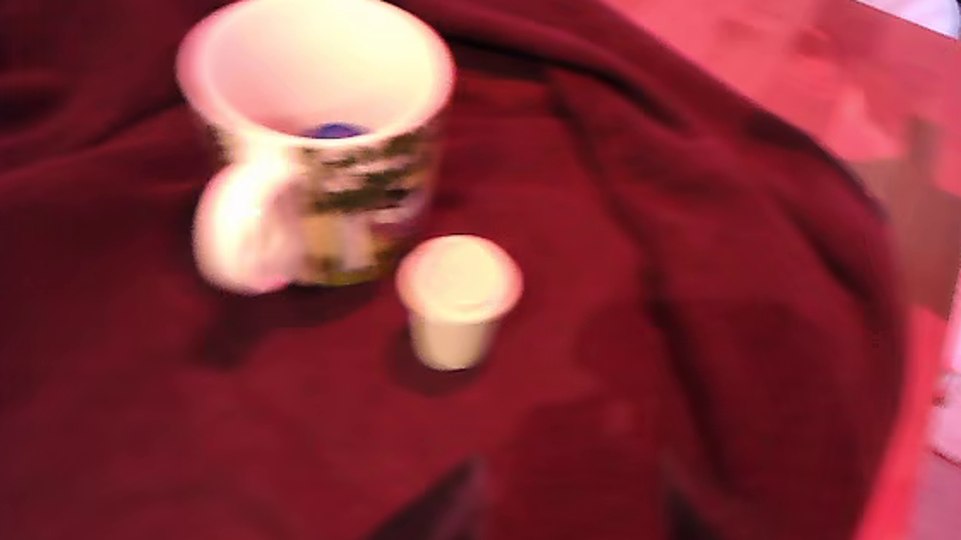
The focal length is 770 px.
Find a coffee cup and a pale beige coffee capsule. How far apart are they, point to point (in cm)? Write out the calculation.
Coffee cup: at (316, 90), depth ≈ 30.6 cm
Pale beige coffee capsule: at (459, 282), depth ≈ 26.1 cm
Gap in the image plane ≈ 9.9 cm
Depth gap = 30.6 - 26.1 = 4.5 cm
Straight-line distance = √(gap in the image plane² + depth gap²) = √(9.9² + 4.5²) = 10.9 cm
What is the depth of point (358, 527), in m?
0.242
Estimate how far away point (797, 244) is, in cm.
33.2
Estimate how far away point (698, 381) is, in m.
0.286
